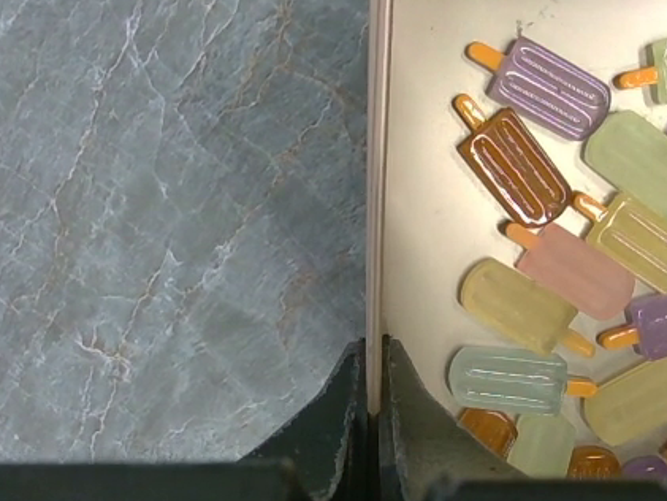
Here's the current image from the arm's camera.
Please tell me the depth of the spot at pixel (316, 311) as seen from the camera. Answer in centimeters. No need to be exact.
19 centimeters
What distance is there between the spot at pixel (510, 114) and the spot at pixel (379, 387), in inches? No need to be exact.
3 inches
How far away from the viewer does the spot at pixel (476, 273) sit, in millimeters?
157 millimeters
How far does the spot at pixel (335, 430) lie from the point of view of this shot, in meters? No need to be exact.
0.09 meters
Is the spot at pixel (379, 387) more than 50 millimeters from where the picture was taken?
yep
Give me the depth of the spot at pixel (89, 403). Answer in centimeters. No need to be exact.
22 centimeters
